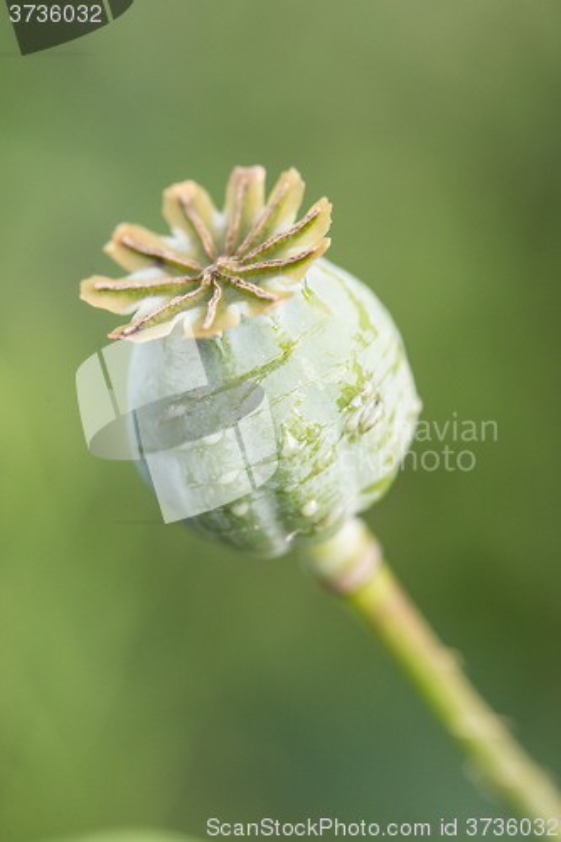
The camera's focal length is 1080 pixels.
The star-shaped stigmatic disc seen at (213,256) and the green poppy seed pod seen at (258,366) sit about 1.6 cm from each other.
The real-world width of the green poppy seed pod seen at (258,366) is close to 3.0 cm.
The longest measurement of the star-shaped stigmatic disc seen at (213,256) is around 2.8 cm.
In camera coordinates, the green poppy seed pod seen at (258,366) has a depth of 11.4 cm.
